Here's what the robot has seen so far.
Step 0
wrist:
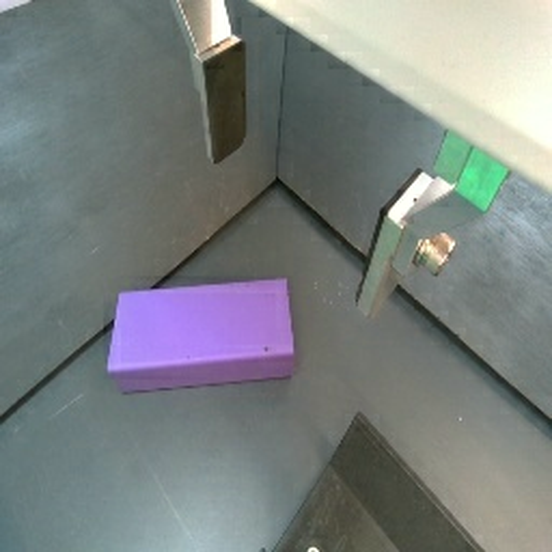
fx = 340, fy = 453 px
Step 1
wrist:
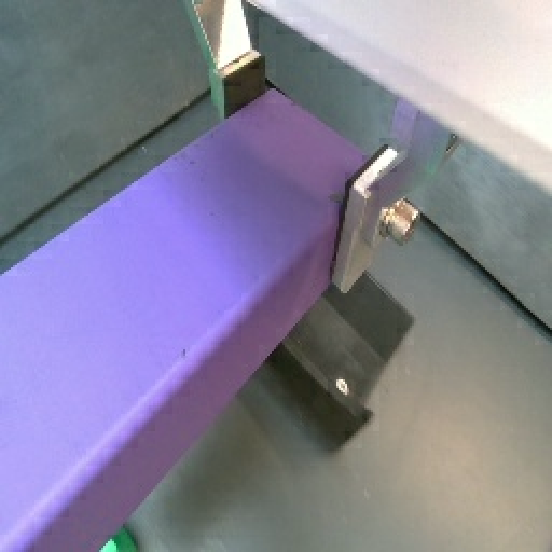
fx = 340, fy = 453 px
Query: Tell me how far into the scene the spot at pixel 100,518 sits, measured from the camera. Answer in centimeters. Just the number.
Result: 10
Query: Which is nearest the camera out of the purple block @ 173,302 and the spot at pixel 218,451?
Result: purple block @ 173,302
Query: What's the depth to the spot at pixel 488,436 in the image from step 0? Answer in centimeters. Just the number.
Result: 28
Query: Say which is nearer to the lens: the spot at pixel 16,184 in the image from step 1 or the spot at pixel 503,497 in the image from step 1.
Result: spot at pixel 503,497 in the image from step 1
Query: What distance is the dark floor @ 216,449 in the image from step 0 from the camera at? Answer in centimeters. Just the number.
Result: 27
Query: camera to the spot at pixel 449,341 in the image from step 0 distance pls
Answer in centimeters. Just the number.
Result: 32
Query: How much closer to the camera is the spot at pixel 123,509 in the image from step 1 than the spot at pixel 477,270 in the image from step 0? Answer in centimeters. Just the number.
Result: 20
